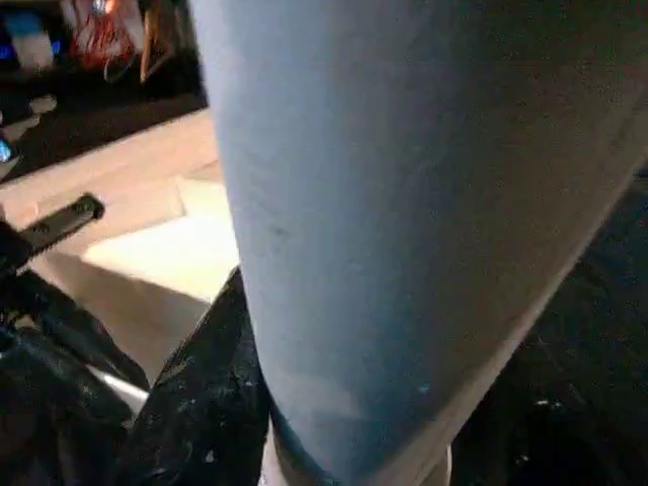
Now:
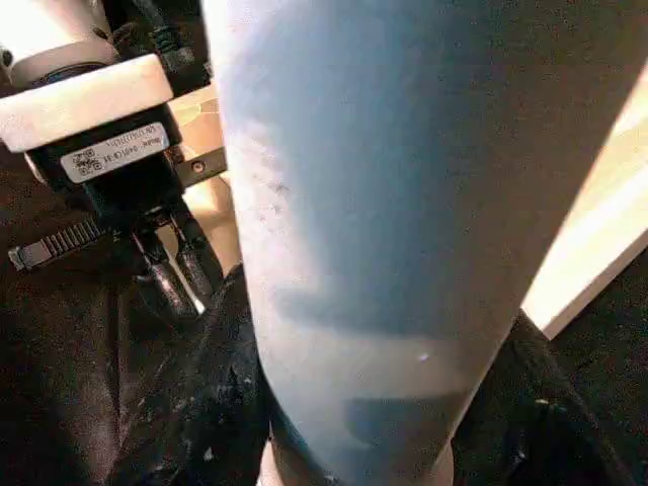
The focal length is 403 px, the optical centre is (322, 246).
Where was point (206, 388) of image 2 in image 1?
on the gripper
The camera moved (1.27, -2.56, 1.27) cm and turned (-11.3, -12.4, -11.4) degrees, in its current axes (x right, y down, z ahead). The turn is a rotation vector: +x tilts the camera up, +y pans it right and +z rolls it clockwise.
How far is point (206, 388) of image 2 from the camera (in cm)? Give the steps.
Same point in image 1: it moves with the camera, so can't triangulate
Estimated depth ~ 6.3 cm
